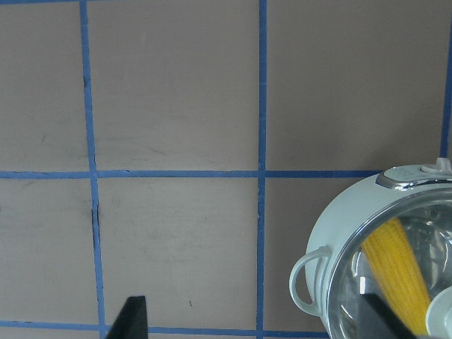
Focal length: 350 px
Q1. Tool tip moves 10 cm along its heading. Still short of the lid at (400, 257) afterwards?
A1. yes

Q2. In this picture, the lid at (400, 257) is left of the gripper or right?
A2. right

Q3. Current distance from fingertips to the corn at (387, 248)? I need it in cm.
A3. 28.0

